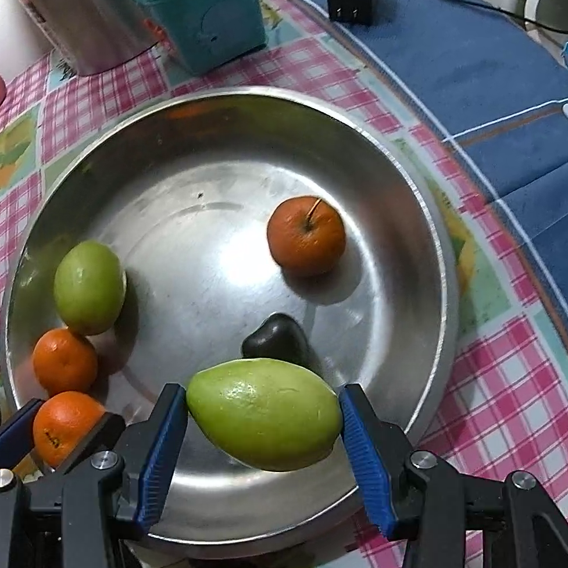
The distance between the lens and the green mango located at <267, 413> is 10.4cm.
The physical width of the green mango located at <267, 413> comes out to 4.9cm.
